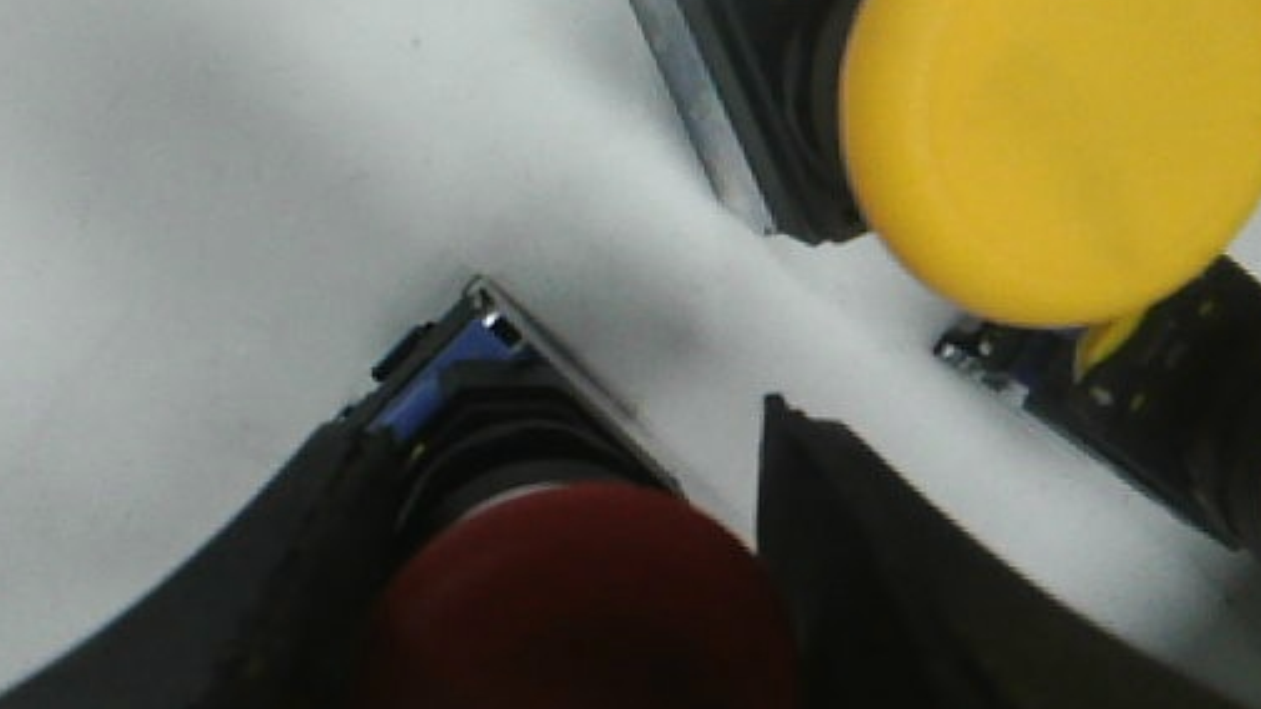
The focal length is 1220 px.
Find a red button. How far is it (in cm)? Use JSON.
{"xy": [578, 677], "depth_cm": 9.8}
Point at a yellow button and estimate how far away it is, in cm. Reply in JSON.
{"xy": [1072, 68], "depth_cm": 9.6}
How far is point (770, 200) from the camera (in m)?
0.15
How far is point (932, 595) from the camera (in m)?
0.09
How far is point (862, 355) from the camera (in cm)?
18.2
